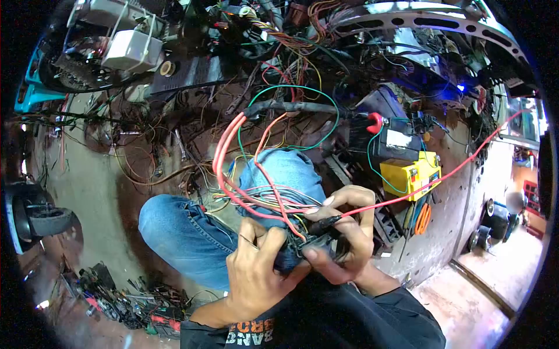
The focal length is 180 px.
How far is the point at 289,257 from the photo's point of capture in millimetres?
215

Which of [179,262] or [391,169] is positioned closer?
[179,262]

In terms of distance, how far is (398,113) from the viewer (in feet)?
1.153

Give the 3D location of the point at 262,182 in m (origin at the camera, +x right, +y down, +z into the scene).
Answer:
(-0.021, 0.009, 0.209)

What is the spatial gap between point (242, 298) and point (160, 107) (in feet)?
2.197

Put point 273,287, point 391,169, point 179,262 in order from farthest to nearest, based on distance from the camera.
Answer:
point 391,169, point 179,262, point 273,287

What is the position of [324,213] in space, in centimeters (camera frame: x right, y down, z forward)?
(4.3, 3.6, 16.5)

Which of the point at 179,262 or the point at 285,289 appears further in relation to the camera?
the point at 179,262

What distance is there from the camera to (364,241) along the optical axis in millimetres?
172

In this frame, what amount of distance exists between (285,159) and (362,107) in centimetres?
24.2

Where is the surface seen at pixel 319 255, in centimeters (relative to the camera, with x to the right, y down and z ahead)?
(4.4, 8.6, 17.7)

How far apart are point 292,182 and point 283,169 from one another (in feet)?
0.060

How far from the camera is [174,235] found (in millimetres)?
244

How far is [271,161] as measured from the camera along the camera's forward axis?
0.222 metres

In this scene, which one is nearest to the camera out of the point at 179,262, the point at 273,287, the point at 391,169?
the point at 273,287

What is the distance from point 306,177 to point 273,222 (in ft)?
0.227

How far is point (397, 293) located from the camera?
0.855ft

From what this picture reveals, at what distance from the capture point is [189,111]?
0.552m

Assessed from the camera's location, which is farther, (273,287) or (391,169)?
(391,169)

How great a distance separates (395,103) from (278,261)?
0.438 meters

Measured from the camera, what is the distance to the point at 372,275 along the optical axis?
0.830 ft

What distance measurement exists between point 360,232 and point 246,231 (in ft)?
0.424

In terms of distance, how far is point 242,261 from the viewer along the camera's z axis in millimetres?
190
